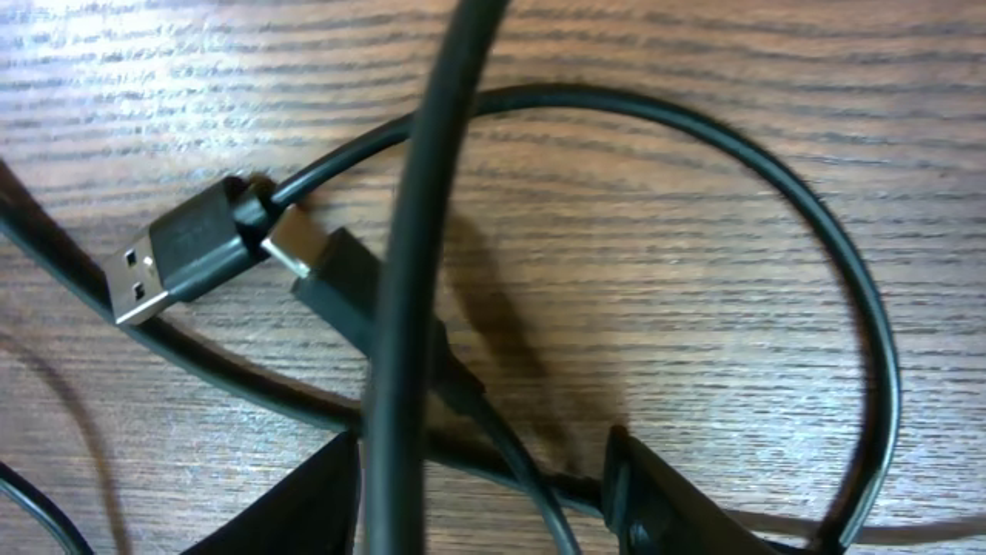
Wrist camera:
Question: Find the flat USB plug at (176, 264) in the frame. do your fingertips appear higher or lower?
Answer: lower

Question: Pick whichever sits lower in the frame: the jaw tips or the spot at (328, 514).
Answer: the spot at (328, 514)

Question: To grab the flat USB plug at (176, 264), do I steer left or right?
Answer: left

